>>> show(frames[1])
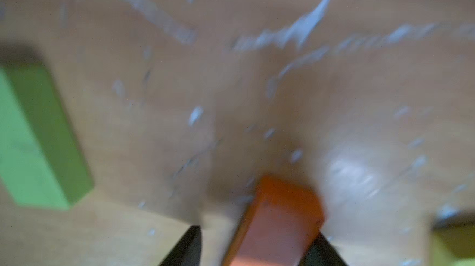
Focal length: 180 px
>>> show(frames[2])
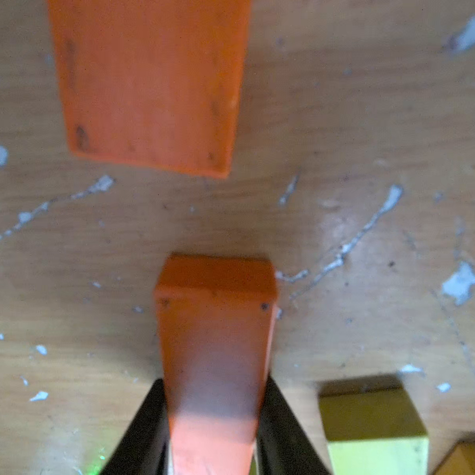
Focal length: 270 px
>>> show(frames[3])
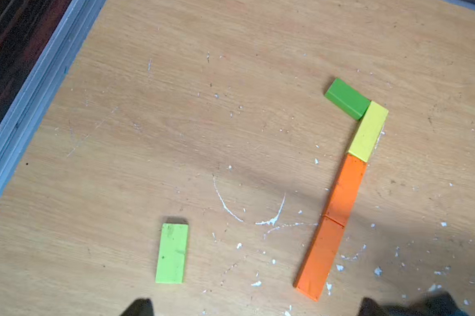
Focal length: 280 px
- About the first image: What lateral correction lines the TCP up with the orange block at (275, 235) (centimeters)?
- 1.2 centimetres to the right
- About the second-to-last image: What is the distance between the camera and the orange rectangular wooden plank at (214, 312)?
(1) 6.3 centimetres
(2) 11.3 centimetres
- (1)
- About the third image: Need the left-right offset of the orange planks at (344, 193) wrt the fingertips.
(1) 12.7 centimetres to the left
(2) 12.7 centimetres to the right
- (2)
